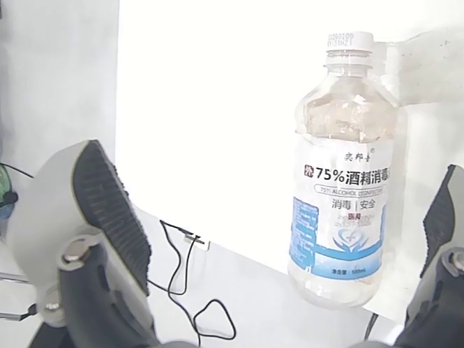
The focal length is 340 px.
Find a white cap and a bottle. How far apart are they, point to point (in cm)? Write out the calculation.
White cap: pixel (351, 40), depth ≈ 19.6 cm
Bottle: pixel (348, 118), depth ≈ 19.6 cm
Offset in the image plane ≈ 4.6 cm
Depth offset = 19.6 - 19.6 = 0.0 cm
Total distance = √(offset in the image plane² + depth offset²) = √(4.6² + 0.0²) = 4.6 cm
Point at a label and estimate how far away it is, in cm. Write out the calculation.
Location: (342, 180)
Edge pixels: (337, 278), (344, 141)
Span in the image = √((344 - 337)² + (278 - 141)²) = 137 px
Actual span ≈ 8.8 cm
Depth = focal length × actual span / span in the image = 340 × 8.8 / 137 = 21.8 cm
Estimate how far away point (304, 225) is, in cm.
22.0
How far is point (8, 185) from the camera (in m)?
1.604
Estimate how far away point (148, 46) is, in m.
0.320
